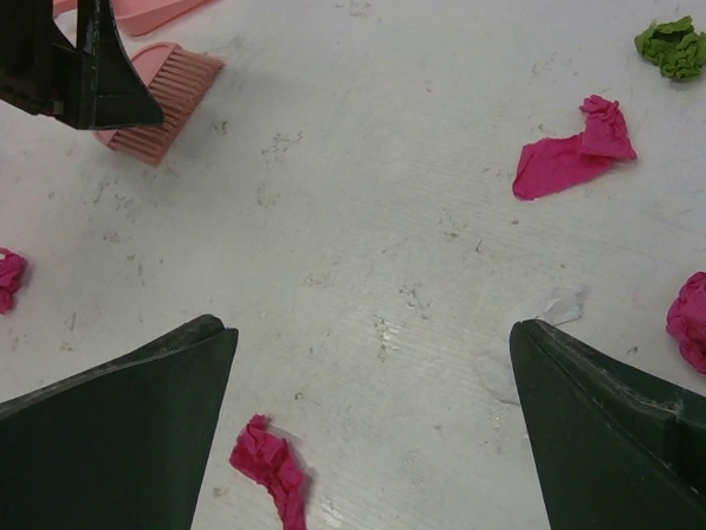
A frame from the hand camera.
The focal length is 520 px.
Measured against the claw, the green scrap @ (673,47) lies right.
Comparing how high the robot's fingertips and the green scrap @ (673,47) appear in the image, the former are lower.
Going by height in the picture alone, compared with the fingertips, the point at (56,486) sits lower.
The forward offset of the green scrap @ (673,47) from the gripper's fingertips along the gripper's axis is 24cm.
